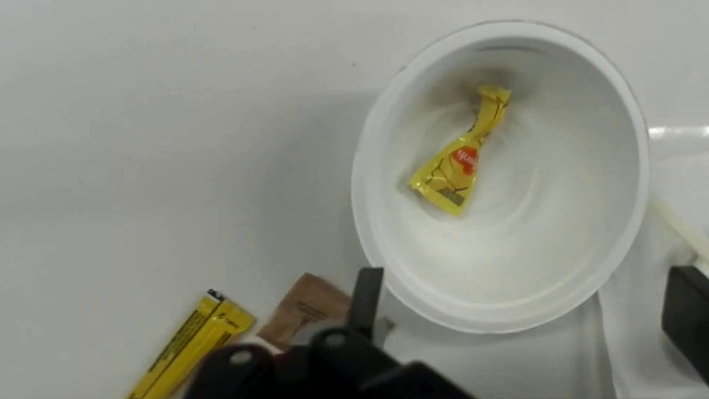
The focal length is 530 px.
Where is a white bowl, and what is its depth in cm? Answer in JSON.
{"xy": [562, 180], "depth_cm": 31.3}
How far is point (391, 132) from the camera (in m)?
0.25
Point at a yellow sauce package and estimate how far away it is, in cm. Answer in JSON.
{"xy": [460, 162], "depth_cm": 29.7}
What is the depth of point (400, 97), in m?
0.24
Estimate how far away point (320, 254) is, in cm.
30.3
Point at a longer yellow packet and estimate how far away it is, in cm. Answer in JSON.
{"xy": [168, 371], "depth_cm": 29.2}
